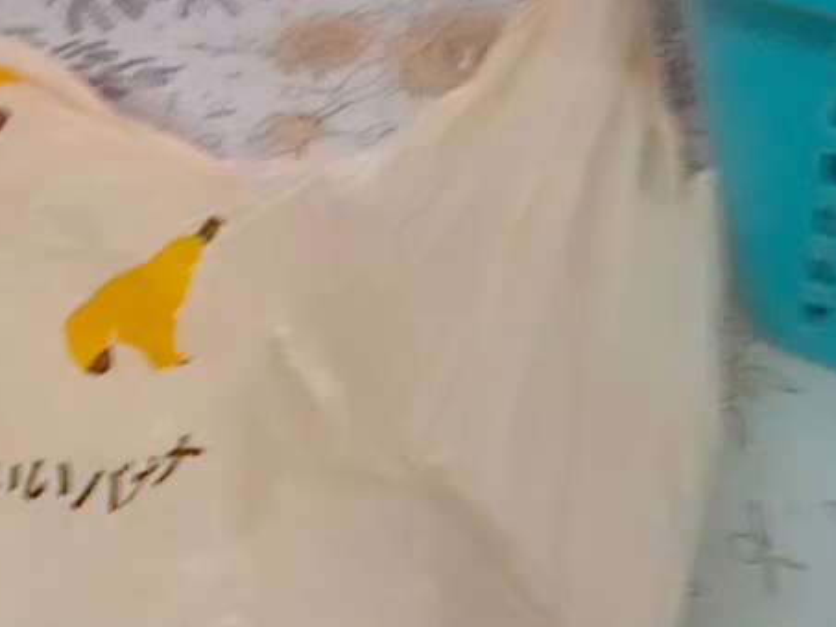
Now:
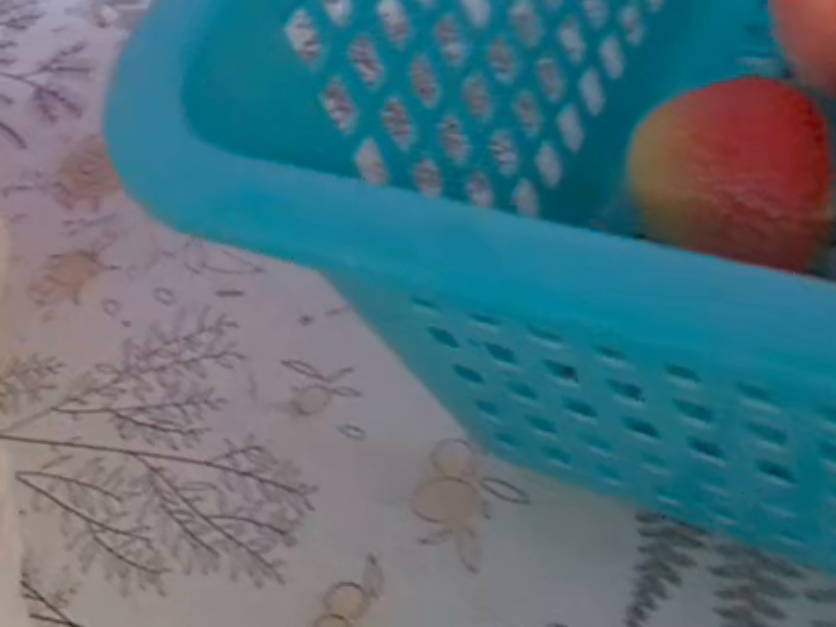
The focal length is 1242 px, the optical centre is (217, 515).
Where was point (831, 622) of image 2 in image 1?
out of view
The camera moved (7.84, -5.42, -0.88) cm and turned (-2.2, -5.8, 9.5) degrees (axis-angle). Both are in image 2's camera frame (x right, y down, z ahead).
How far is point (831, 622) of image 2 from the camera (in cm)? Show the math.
In image 1: out of view, so can't triangulate
Depth ≈ 22.5 cm
